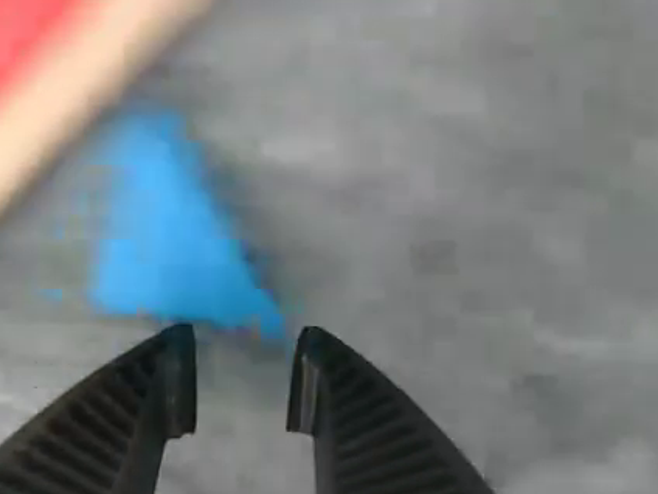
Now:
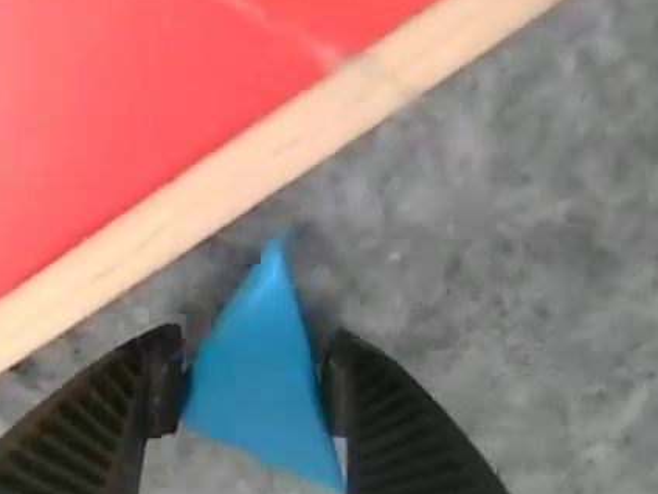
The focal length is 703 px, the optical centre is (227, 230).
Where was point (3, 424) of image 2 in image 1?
out of view
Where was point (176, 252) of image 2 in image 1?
[55, 126]
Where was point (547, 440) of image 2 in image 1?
[491, 272]
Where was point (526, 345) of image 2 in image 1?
[440, 172]
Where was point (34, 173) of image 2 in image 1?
out of view
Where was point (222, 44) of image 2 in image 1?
out of view
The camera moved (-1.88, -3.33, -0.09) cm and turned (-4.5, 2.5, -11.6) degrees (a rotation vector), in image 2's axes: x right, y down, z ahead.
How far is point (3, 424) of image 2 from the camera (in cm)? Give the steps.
Same point in image 1: out of view, so can't triangulate
Depth: about 12.8 cm
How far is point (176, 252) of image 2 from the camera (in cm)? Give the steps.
Same point in image 1: (55, 126)
Lens distortion: small
Without the rotation = (55, 126) rotated by (4.5, -2.5, 11.6) degrees = (50, 31)
Parallax in y = 31 - 252 = -221 px
Pixels from centre = 31 - 230 = -199 px
Depth = (focal length * move down - pixels from centre * move ahead) / parallax = (703 * (-3.33) - (-199) * (-0.09)) / (-221) = (-2340.99 - 17.91) / (-221) = -2358.9 / (-221) = 10.7 cm
